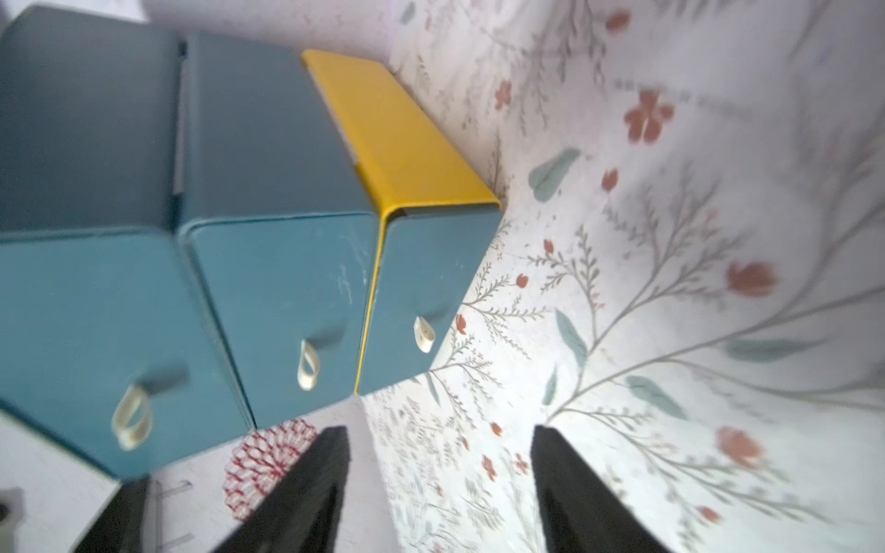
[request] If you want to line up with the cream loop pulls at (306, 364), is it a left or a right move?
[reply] left
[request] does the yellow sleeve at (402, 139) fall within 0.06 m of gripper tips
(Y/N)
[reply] N
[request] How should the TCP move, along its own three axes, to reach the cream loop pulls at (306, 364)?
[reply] left by 0.078 m / down by 0.037 m / forward by 0.074 m
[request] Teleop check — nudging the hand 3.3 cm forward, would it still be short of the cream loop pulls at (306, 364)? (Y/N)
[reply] Y
